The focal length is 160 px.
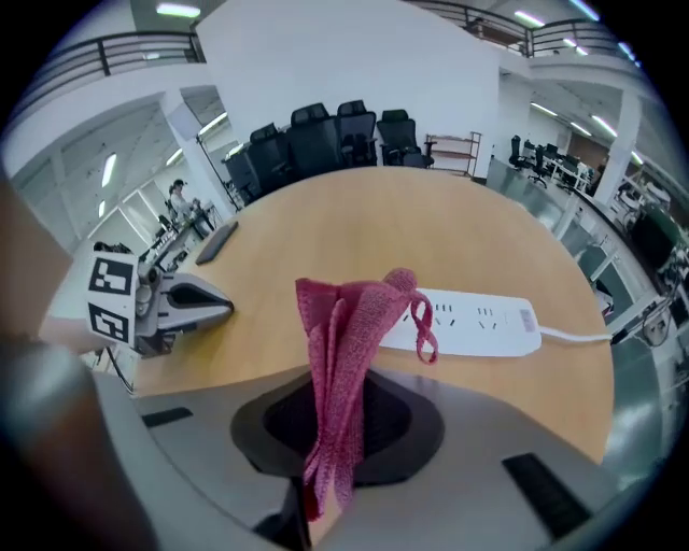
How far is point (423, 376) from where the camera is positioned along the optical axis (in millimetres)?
132

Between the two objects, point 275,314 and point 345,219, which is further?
point 345,219

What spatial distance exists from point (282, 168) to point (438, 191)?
1380mm

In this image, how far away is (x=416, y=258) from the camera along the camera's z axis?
218mm

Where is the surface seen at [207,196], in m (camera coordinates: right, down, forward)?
(-2.005, -1.309, 1.867)

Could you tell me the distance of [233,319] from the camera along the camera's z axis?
21.5 cm

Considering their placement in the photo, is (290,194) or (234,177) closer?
(290,194)

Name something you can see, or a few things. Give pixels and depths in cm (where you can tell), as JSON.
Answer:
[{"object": "white power strip", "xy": [483, 319], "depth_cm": 14.4}, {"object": "red cloth", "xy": [351, 335]}]

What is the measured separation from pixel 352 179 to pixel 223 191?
93.15 inches

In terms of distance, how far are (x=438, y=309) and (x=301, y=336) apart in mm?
158

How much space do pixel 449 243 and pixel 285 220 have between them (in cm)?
35.1

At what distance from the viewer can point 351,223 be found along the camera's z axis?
0.30 m

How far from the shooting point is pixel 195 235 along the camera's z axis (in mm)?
1967

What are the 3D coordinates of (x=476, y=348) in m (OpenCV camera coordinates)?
(0.137, 0.066, 0.130)

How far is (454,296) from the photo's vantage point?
0.17 metres

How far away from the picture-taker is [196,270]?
339mm

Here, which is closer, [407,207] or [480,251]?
[480,251]

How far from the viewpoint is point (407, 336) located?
15.5 cm
